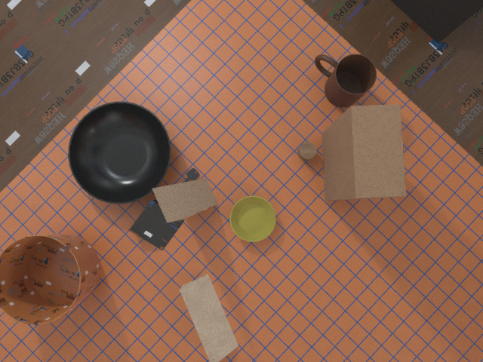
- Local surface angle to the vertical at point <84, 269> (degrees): 1
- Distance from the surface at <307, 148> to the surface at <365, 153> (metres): 0.20
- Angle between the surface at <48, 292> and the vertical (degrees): 90
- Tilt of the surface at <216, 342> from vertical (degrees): 45
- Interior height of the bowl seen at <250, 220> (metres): 0.02
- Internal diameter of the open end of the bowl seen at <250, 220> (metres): 0.08
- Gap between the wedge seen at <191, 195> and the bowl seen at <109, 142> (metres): 0.02
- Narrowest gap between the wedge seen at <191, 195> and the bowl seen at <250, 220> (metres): 0.03
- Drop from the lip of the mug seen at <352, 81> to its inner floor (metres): 0.09
